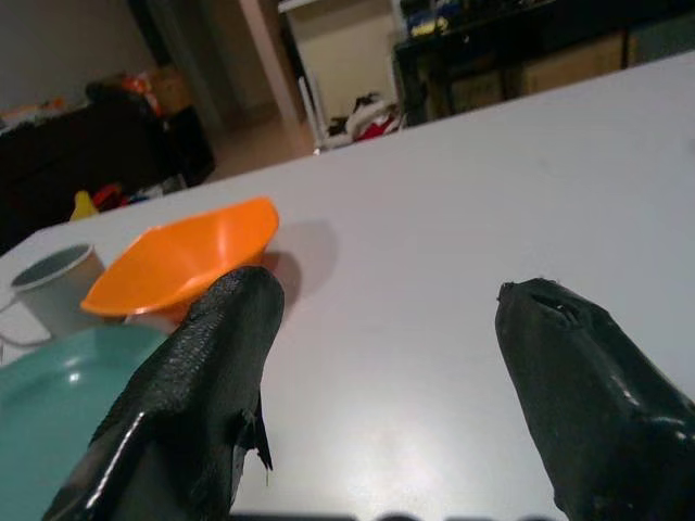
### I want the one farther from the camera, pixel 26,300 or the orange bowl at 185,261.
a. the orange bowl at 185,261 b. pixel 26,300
a

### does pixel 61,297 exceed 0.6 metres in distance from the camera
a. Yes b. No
b

